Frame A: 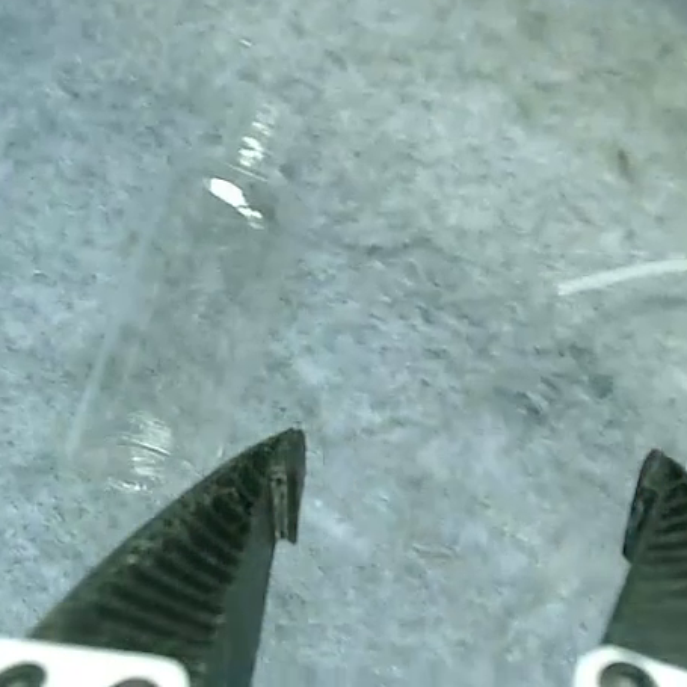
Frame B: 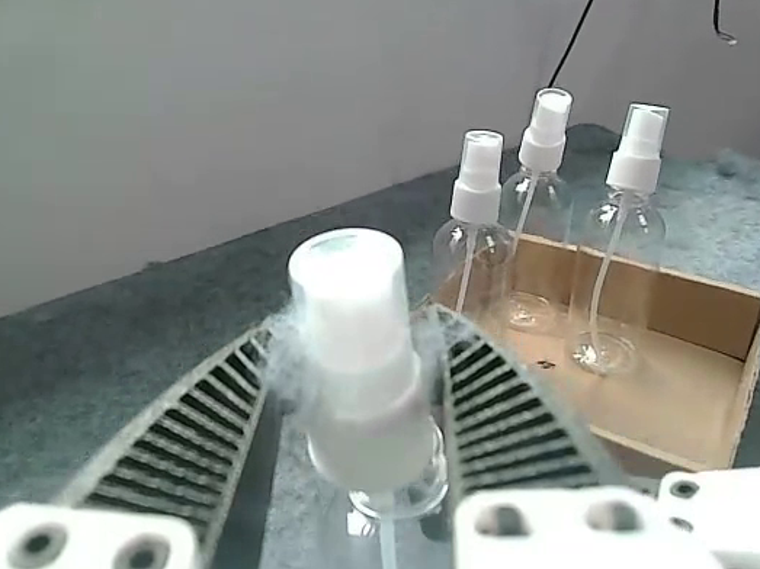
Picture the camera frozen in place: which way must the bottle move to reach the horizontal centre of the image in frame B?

Left.

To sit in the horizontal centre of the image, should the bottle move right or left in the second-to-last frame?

Right.

